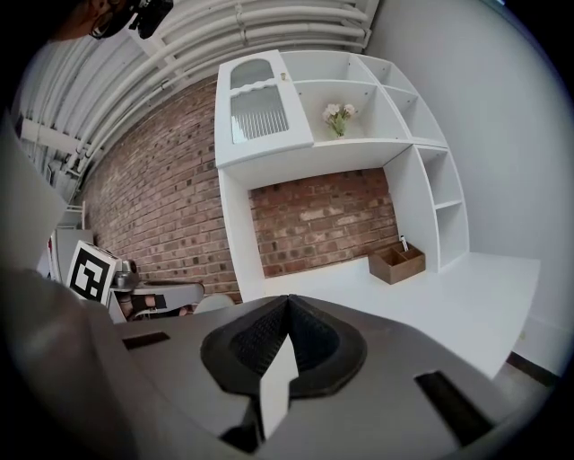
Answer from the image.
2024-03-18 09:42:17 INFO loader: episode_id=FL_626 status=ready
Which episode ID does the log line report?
FL_626
What's the as-the-crow-flies distance from the cabinet door at pixel [259, 106] to the spot at pixel [230, 232]? Answer in a sentence.
distance from the cabinet door at pixel [259, 106] to the spot at pixel [230, 232] is roughly 43.6 cm
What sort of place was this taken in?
A room with a brick wall
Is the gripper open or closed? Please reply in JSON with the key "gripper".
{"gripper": "closed"}
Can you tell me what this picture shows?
A fisheye view over a gripper shows a white desk with a hutch holding flowers and a small wooden box, standing against a brick wall.
Please compare the cabinet door at pixel [259, 106] and the spot at pixel [268, 217] and say which is nearer to the camera. Answer in a sentence.
Between the cabinet door at pixel [259, 106] and the spot at pixel [268, 217], the one more in the foreground is the cabinet door at pixel [259, 106].
